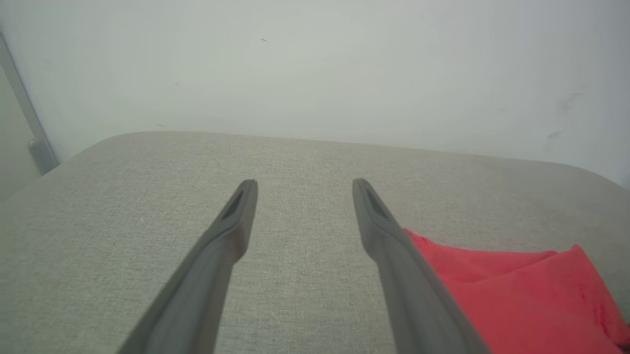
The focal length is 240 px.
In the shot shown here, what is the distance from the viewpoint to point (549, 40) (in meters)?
0.56

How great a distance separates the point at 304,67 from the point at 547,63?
0.61 m

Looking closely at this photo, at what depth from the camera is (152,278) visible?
0.649 ft

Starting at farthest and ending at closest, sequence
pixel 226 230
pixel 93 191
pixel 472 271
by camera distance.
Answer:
pixel 93 191 → pixel 472 271 → pixel 226 230

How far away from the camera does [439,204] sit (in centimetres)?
32.2

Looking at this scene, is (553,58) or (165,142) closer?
(165,142)

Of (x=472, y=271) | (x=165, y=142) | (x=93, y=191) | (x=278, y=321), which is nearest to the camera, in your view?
(x=278, y=321)

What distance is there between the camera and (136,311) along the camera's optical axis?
6.91 inches

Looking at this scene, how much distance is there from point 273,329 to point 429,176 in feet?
1.05

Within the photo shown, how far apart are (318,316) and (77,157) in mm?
431

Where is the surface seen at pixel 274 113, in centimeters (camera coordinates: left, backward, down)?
(10.5, -62.1, -13.8)

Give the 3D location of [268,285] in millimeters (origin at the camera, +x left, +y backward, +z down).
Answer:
(40, -204, 101)

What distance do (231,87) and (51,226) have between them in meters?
0.44

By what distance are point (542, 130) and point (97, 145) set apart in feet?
3.52

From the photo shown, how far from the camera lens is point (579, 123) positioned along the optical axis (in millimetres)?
672

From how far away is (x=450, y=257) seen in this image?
245 millimetres

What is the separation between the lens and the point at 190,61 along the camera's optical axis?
1.807 feet

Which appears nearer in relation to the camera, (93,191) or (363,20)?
(93,191)

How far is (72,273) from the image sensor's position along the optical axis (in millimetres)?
194

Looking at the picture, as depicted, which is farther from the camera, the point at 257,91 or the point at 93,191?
the point at 257,91

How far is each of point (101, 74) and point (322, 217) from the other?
652 millimetres

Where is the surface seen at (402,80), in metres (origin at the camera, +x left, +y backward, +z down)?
(-0.215, -0.593, -0.214)

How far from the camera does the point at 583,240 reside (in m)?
0.29
